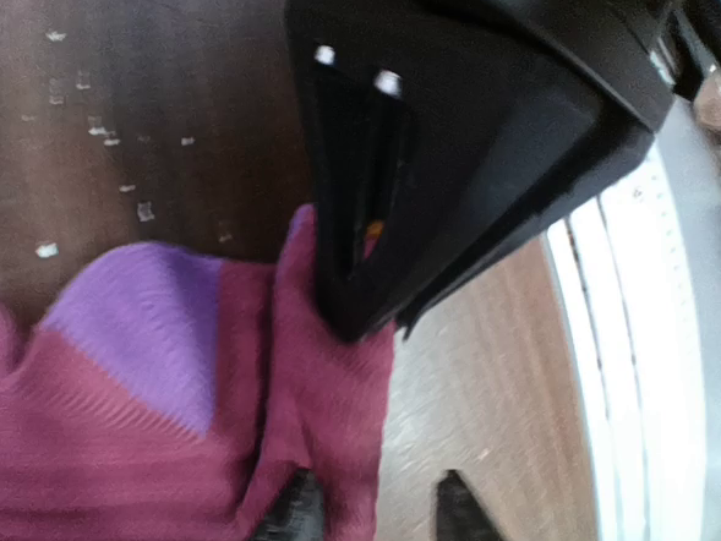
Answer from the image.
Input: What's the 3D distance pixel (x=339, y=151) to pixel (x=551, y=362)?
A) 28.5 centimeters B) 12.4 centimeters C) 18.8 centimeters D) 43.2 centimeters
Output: B
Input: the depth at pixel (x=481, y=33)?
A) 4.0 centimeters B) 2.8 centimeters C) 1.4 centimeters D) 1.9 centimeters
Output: A
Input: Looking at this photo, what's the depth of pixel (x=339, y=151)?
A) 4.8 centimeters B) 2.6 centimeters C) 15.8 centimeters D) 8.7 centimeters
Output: D
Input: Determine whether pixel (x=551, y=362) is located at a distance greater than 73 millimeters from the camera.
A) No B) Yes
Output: B
